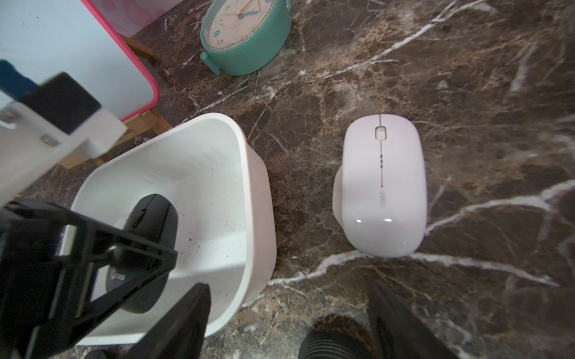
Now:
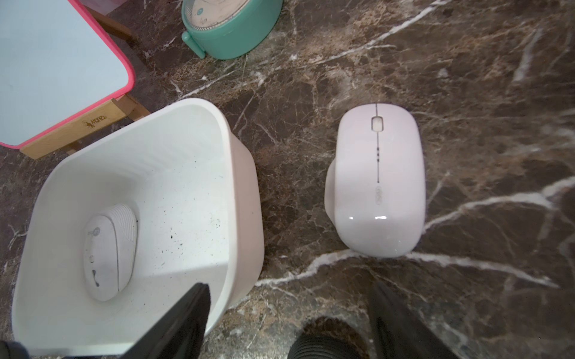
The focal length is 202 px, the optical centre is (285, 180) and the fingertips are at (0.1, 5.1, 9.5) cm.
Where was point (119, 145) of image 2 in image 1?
[144, 155]
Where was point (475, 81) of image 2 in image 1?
[474, 91]
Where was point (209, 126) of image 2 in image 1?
[226, 137]
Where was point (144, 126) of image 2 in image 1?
[167, 138]
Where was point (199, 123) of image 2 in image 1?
[217, 134]
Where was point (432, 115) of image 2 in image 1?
[433, 124]
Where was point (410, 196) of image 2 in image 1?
[412, 199]
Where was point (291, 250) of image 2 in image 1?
[302, 252]
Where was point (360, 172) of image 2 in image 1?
[365, 177]
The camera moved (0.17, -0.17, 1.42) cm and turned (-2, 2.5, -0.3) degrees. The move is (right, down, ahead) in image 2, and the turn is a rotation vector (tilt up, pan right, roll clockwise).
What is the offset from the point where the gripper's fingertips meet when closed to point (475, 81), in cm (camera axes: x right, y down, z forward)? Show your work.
Match in image 1: (474, 91)
Lens distortion: small
With the camera's turn undone = (474, 91) rotated by (2, -2.5, 0.3) degrees = (461, 87)
Shift in x = 461 - 475 = -14 px
Pixels from centre = 461 - 285 = 176 px
Depth = (focal length * move right - pixels from centre * move ahead) / shift = (202 * 0.17 - 176 * 1.42) / (-14) = (34.34 - 249.92) / (-14) = -215.58 / (-14) = 15.4 cm
Right of the camera: about 14.6 cm
Down from the camera: about -7.1 cm
Offset = (right, down, depth) - fingertips = (14.6, -7.1, 15.4) - (0.1, 5.1, 9.5) = (14.5, -12.2, 5.9) cm
Between the fingers? no
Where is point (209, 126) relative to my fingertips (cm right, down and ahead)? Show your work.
Match in image 1: (226, 137)
Lens distortion: small
With the camera's turn undone = (226, 137) rotated by (2, -2.5, 0.3) degrees = (216, 129)
Shift in x = 216 - 209 = 7 px, too small to triangulate
Depth: about 18.4 cm
Right of the camera: about -6.9 cm
Down from the camera: about -4.6 cm
Offset = (right, down, depth) - fingertips = (-6.9, -4.6, 18.4) - (0.1, 5.1, 9.5) = (-7.0, -9.7, 8.9) cm
Between the fingers? no
